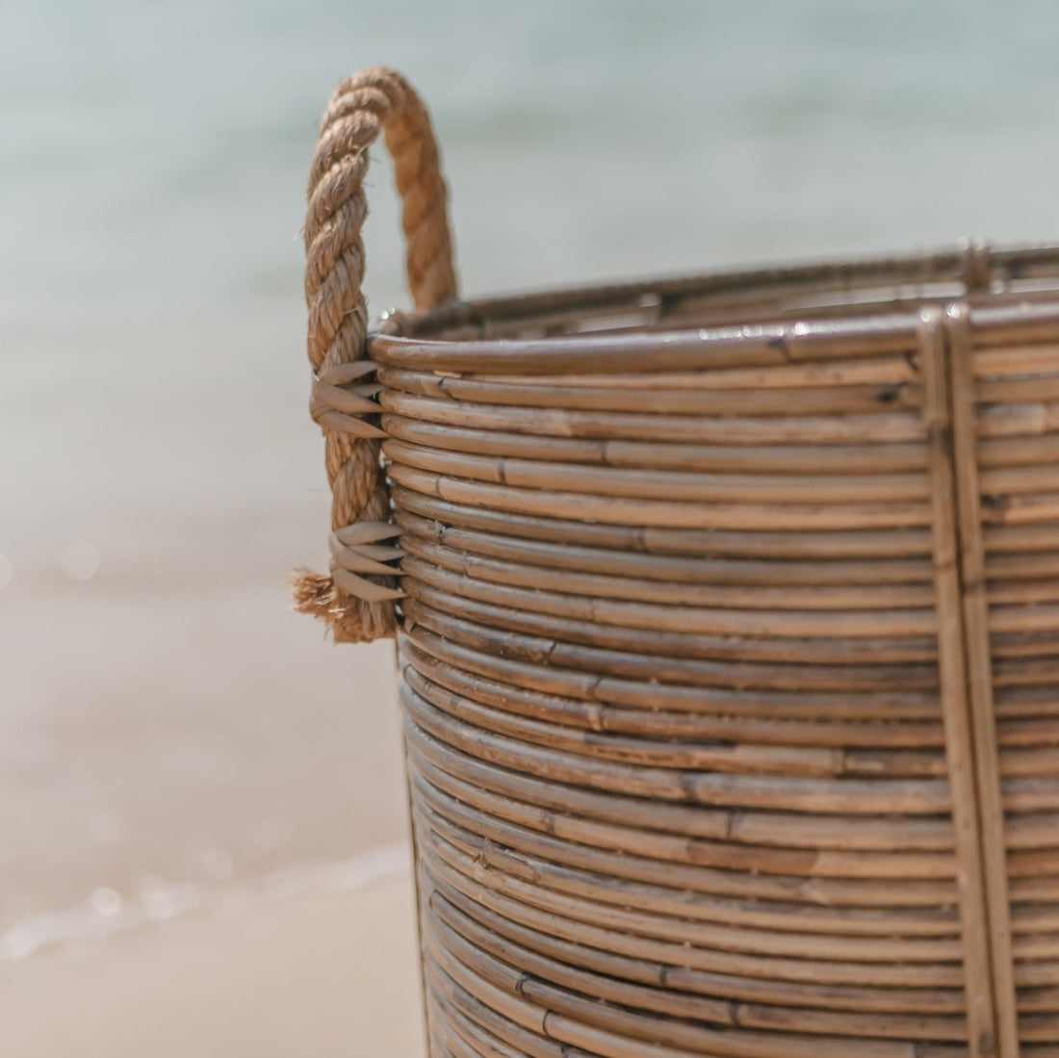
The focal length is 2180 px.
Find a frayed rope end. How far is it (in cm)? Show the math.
Location: (339, 609)
Edges: (288, 580), (391, 636)
Apparent span = sqrt((391 - 288)^2 + (636 - 580)^2) = 117 px
Real span ≈ 4.5 cm
Distance from the camera = focal length * real span / apparent span = 2180 * 4.5 / 117 = 83.8 cm
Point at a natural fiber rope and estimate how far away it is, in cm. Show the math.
Location: (347, 335)
Edges: (347, 640), (380, 67)
Apparent span = sqrt((380 - 347)^2 + (640 - 67)^2) = 574 px
Real span ≈ 21.8 cm
Distance from the camera = focal length * real span / apparent span = 2180 * 21.8 / 574 = 82.8 cm
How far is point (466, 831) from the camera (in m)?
0.801
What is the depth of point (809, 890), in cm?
70.9
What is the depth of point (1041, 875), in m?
0.694
